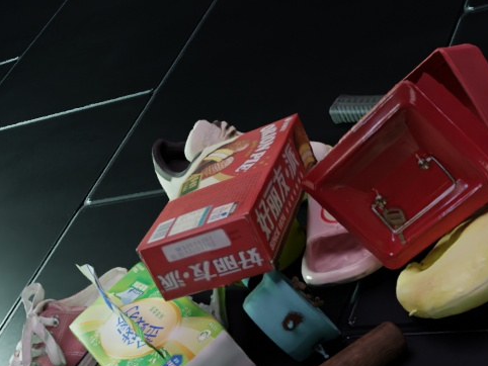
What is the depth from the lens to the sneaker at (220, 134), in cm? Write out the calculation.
Edges: (164, 191), (331, 146)
Actual size across the line of sight ≈ 19.7 cm
Size in the image = √((331 - 164)² + (191 - 146)²) = 173 px
Focal length ≈ 930 px
Distance = focal length · actual size / size in the image = 930 · 19.7 / 173 = 105.9 cm
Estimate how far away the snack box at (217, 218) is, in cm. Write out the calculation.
Edges: (137, 249), (304, 181)
Actual size across the line of sight ≈ 17.2 cm
Size in the image = √((304 - 137)² + (249 - 181)²) = 180 px
Distance = focal length · actual size / size in the image = 930 · 17.2 / 180 = 88.9 cm
